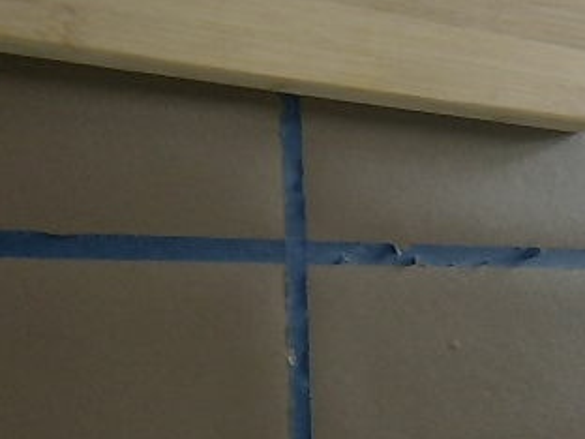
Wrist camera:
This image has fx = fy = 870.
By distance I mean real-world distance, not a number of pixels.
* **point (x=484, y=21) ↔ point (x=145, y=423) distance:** 9.2 inches
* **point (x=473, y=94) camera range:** 15.7 inches
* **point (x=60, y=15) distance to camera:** 12.6 inches
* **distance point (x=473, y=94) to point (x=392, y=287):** 3.8 inches
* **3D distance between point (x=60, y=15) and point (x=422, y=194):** 6.9 inches
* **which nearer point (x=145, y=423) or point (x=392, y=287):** point (x=145, y=423)
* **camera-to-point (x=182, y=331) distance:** 13.7 inches
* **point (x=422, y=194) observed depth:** 15.8 inches
